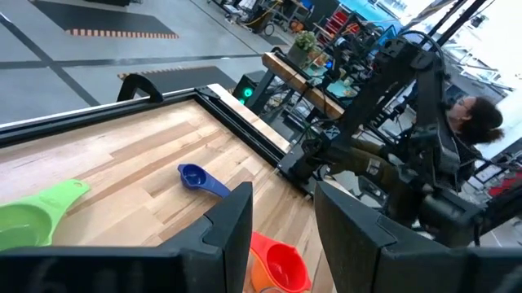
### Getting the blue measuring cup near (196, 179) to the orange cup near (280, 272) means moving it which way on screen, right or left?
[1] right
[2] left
1

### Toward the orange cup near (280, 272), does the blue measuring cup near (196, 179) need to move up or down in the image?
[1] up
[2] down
2

